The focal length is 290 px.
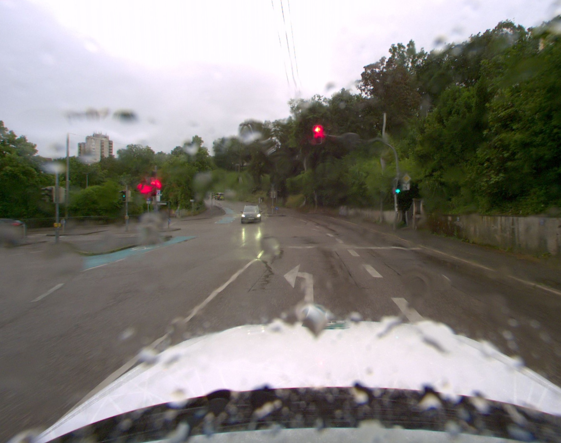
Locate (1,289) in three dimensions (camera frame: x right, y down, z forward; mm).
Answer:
(-6024, 1460, 7405)

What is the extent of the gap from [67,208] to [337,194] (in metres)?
28.6

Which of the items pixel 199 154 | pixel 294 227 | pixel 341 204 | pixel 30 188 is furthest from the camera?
pixel 199 154

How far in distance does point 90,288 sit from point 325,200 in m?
37.8

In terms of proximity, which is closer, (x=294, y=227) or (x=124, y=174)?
(x=294, y=227)

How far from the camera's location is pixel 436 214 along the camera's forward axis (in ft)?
48.9

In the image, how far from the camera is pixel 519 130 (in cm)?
885

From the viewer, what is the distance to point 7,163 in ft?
101

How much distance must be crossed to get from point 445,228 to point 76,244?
1984 centimetres

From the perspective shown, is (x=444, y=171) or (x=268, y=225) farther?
(x=268, y=225)

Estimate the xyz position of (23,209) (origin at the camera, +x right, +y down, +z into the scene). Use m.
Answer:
(-24.55, -1.25, 32.19)

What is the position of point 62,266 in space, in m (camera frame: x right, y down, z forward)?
(-6.66, 1.37, 10.18)

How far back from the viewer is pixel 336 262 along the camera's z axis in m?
8.42

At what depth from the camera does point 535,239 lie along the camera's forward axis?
8172mm

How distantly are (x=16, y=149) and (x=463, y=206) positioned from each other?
40.3 metres

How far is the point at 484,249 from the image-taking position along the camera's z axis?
388 inches

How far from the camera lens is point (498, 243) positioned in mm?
10003

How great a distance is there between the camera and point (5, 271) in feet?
33.4

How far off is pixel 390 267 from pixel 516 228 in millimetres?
5435

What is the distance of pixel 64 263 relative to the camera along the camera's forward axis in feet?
35.2

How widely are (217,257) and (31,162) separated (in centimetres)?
3337

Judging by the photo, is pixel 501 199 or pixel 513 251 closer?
pixel 513 251

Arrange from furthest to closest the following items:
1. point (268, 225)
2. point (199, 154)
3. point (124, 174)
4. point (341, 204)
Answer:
point (124, 174) > point (199, 154) > point (341, 204) > point (268, 225)
